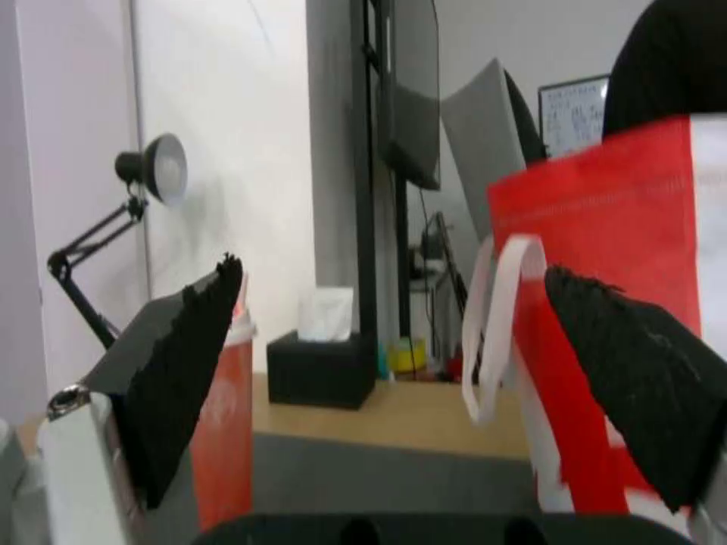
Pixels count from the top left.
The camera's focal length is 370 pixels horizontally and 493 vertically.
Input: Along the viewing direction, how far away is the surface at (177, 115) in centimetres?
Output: Approx. 101.8cm.
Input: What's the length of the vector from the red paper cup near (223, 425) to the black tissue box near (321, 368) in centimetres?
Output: Approx. 34.7cm.
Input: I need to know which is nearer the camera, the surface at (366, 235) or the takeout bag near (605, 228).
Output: The takeout bag near (605, 228).
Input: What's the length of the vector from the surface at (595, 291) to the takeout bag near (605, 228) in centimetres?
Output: Approx. 14.7cm.
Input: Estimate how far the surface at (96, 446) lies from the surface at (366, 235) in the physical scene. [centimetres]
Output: Approx. 92.8cm.
